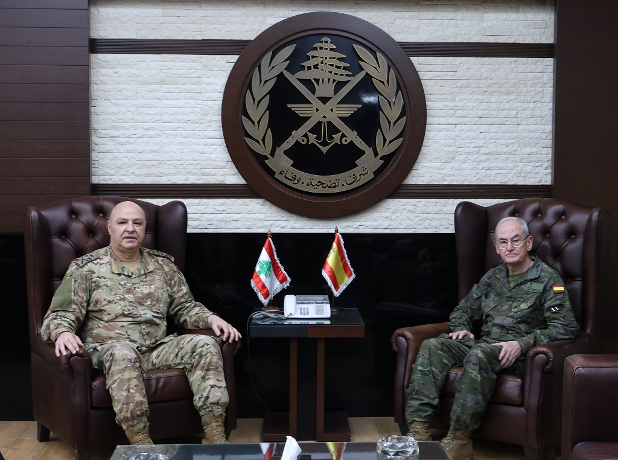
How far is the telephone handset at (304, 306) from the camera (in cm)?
318.2
